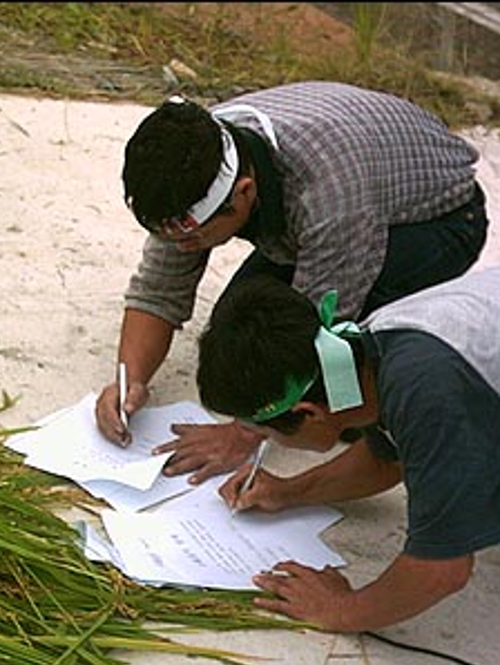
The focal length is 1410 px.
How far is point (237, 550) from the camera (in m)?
1.99
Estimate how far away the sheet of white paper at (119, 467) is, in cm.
214.1
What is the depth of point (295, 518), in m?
2.07
